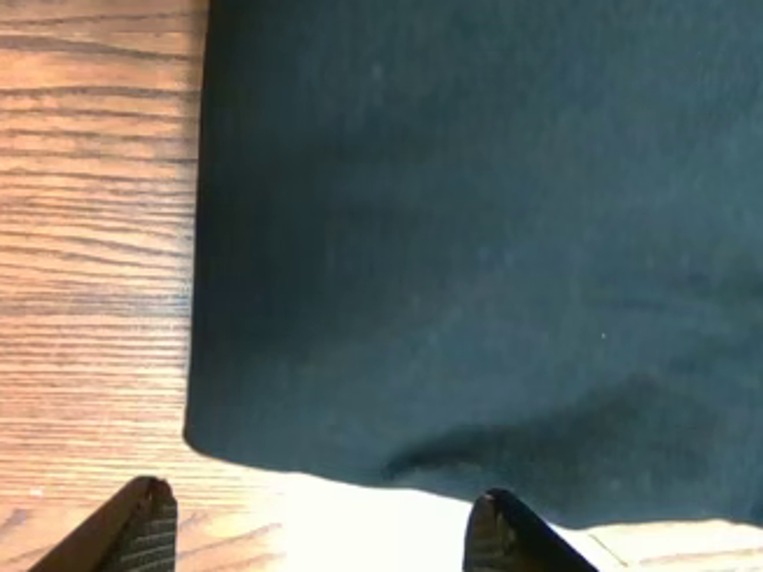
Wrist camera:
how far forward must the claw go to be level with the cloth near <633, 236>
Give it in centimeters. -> 10.6 centimeters
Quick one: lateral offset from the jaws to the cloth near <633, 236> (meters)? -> Right: 0.079 meters
